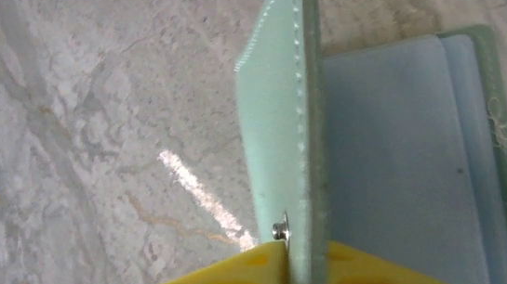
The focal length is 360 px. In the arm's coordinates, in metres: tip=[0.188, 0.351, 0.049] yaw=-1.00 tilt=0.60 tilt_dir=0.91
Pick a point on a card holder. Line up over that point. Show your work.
Card holder: pixel (394, 157)
Spot straight below the gripper: (318, 232)
Offset right in the image ~ 0.027 m
Offset up in the image ~ 0.025 m
Image right, in the arm's axes = (cos(yaw), sin(yaw)) = (cos(-1.00), sin(-1.00)) = (0.540, -0.841)
Image up, in the arm's axes = (-sin(yaw), cos(yaw)) = (0.841, 0.540)
Move = offset right * image right + offset up * image up = 0.027 * (0.540, -0.841) + 0.025 * (0.841, 0.540) = (0.036, -0.009) m
Goal = tip + move = (0.188, 0.351) + (0.036, -0.009) = (0.224, 0.342) m
Distance to move = sqrt(0.036**2 + (-0.009)**2) = 0.037 m
Lined up before the move (within 0.02 m)? 0.037 >= 0.02, so no
